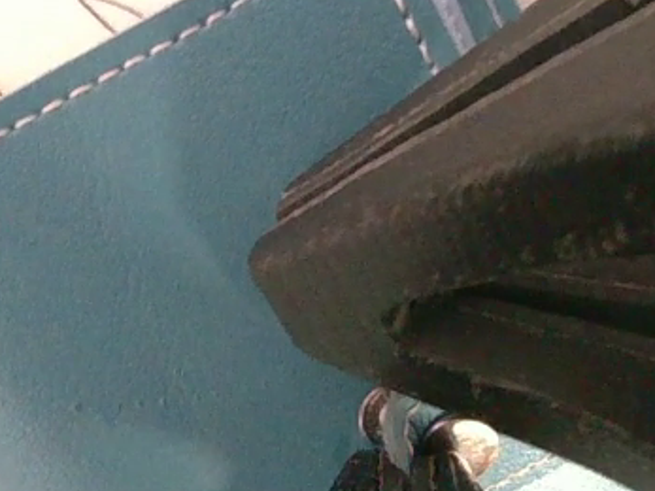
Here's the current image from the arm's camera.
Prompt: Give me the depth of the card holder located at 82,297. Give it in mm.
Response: 88 millimetres

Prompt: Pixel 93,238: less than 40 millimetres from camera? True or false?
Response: False

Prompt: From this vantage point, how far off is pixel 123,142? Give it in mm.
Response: 84 millimetres

